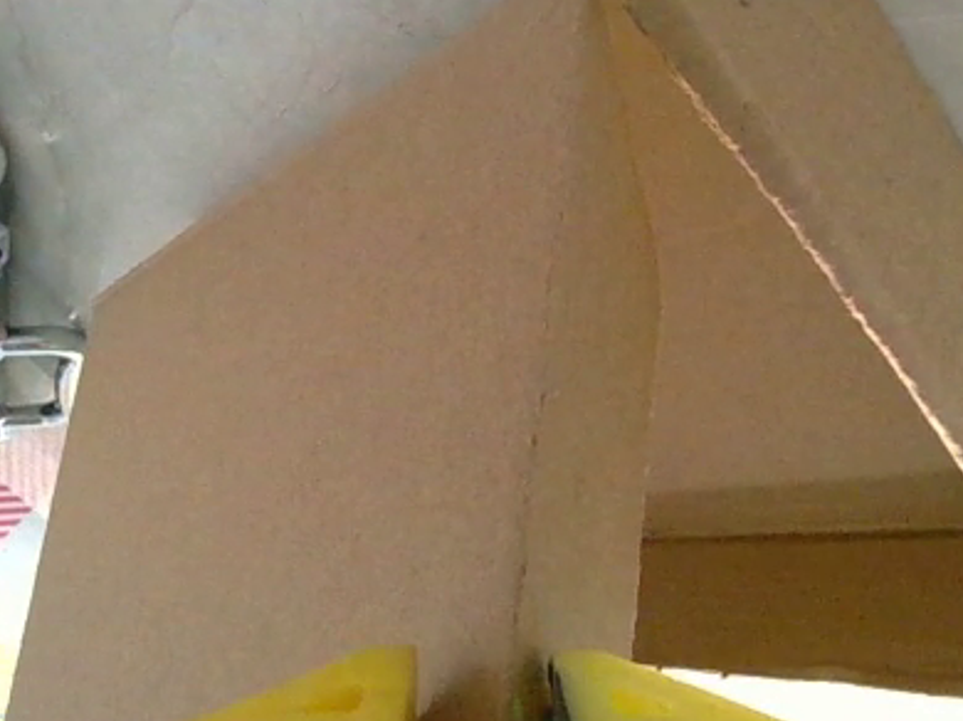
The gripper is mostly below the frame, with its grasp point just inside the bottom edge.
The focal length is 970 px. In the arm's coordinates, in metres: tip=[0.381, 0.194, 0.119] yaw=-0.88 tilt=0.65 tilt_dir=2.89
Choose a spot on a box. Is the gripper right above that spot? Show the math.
Box: at (541, 327)
Spot straight below the gripper: (488, 697)
Error right in the image ≈ -0.015 m, ignoring height (the point only appears right of the landing spot because of the viewpoint)
Error up in the image ≈ 0.010 m
Image right, in the arm's axes = (cos(yaw), sin(yaw)) = (cos(-0.88), sin(-0.88)) = (0.637, -0.771)
Image up, in the arm's axes = (-sin(yaw), cos(yaw)) = (0.771, 0.637)
Move = error right × image right + error up × image up = -0.015 × (0.637, -0.771) + 0.010 × (0.771, 0.637) = (-0.002, 0.018) m
Goal = tip + move = (0.381, 0.194) + (-0.002, 0.018) = (0.379, 0.212) m
Distance to move = √((-0.002)² + 0.018²) = 0.018 m
Lined up (within 0.02 m)? 0.018 < 0.02, so yes
